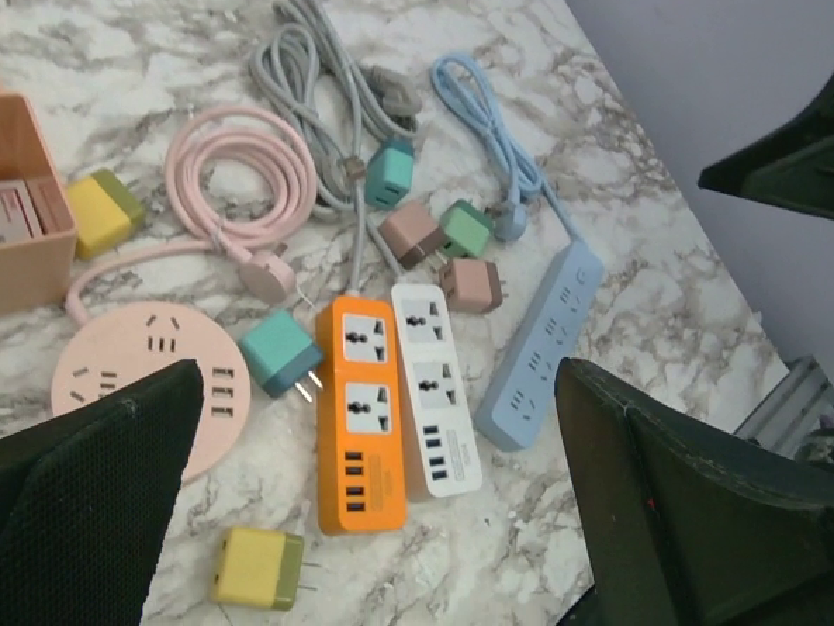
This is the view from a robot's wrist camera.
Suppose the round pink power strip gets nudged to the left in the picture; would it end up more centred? no
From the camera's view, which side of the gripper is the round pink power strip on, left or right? left
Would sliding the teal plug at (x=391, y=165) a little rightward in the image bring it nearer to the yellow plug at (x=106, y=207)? no
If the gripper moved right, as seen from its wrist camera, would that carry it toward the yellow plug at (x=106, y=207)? no
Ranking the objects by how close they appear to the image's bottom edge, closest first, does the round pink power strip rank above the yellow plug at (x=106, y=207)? yes
